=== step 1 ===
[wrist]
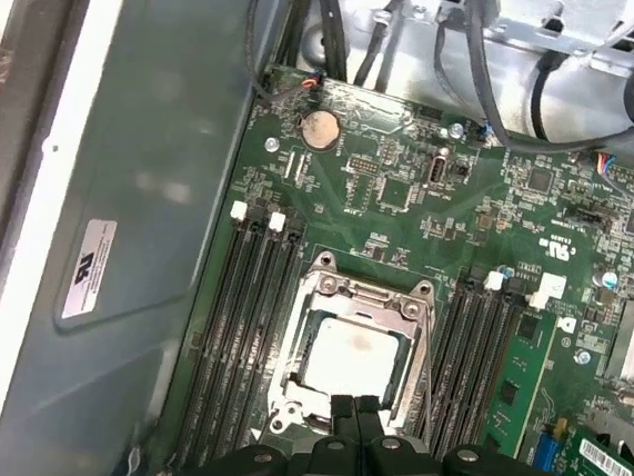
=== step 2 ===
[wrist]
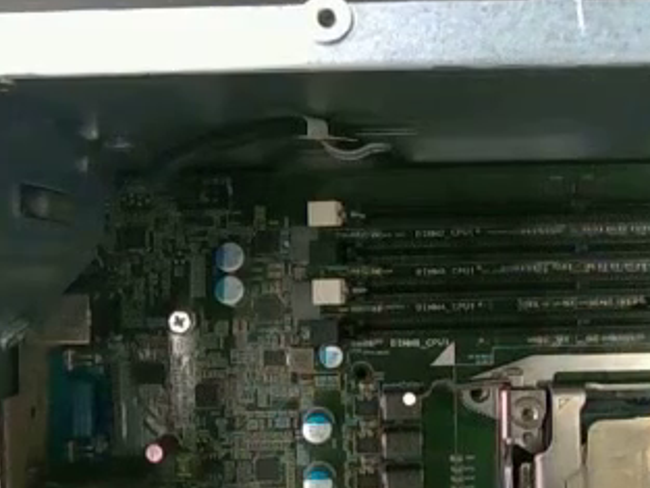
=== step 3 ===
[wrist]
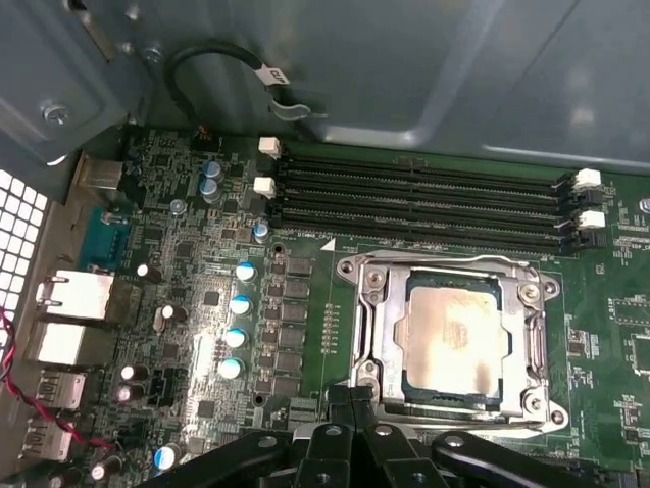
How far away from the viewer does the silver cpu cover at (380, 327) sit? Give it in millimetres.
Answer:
About 172mm.
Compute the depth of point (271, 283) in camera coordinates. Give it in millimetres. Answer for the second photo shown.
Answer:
About 230mm.
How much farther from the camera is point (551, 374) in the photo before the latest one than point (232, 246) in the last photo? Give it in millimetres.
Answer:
38mm.
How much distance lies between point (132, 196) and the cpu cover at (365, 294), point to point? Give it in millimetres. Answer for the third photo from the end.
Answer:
About 129mm.
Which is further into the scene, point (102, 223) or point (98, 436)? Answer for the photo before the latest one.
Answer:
Point (98, 436).
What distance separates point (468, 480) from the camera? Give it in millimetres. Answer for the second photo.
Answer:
About 225mm.
